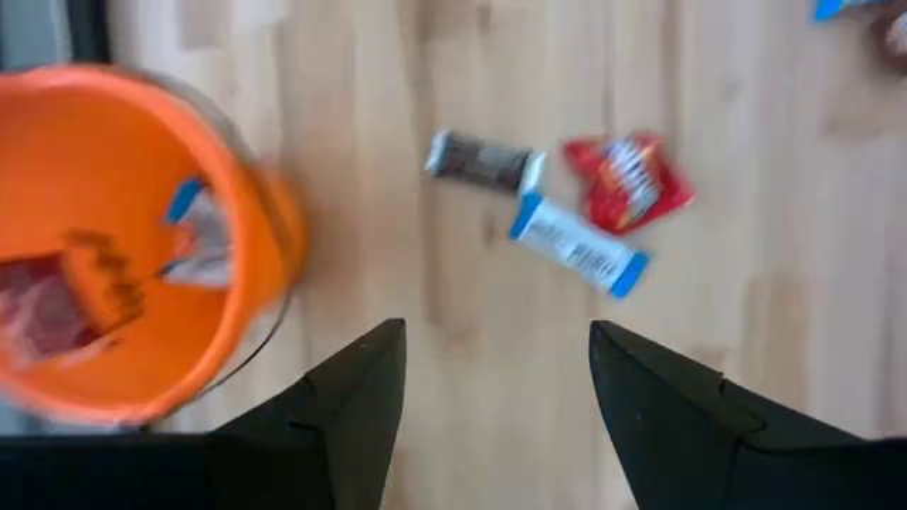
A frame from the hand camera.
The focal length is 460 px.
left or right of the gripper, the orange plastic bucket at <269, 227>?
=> left
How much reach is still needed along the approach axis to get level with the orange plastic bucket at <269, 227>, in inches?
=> 5 inches
